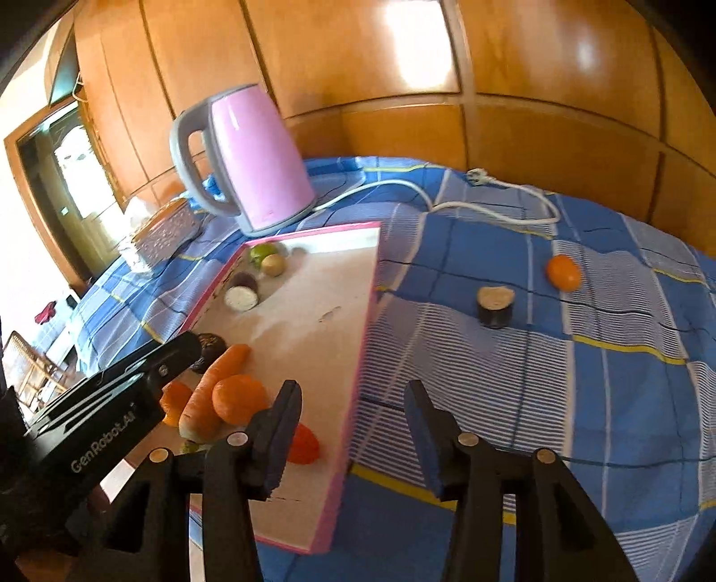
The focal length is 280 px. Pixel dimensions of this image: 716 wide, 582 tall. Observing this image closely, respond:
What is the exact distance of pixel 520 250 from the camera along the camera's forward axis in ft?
0.857

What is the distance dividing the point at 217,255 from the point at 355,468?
39.0 cm

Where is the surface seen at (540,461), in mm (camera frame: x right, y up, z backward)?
(57, -45, -59)

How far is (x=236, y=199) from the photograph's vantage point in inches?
14.31

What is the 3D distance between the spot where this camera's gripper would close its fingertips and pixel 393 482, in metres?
0.070

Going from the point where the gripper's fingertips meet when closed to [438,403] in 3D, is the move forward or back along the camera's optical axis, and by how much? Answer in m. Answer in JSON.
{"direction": "forward", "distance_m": 0.043}

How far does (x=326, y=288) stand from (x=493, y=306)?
15.9cm

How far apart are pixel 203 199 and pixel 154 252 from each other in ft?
0.729

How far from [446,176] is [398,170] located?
9.7 cm

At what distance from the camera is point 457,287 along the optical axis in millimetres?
249

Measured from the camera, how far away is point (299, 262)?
321mm

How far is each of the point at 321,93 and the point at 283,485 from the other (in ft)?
1.936

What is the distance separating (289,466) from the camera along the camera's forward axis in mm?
156

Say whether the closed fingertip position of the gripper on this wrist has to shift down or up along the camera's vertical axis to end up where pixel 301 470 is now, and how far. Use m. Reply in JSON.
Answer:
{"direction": "down", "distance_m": 0.065}

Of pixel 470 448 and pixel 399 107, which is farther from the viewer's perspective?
pixel 399 107

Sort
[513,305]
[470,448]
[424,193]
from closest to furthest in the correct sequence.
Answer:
[470,448] → [513,305] → [424,193]

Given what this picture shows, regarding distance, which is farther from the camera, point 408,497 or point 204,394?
point 204,394

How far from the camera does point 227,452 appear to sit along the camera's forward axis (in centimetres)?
6.7

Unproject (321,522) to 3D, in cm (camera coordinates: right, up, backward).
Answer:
(-1.5, -10.2, -10.4)

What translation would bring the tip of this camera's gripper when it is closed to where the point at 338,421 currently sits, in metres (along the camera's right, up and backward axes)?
(-0.010, -0.037, -0.045)

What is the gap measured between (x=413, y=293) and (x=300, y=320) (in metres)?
0.107

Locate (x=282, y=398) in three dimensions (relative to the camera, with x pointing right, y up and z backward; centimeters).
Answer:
(-2.7, -3.4, -10.3)

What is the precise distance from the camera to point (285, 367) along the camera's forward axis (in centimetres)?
21.7

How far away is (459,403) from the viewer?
0.170 metres

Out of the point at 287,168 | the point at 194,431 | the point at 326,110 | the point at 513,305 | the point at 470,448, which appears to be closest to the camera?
the point at 470,448

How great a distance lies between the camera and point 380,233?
0.274 metres
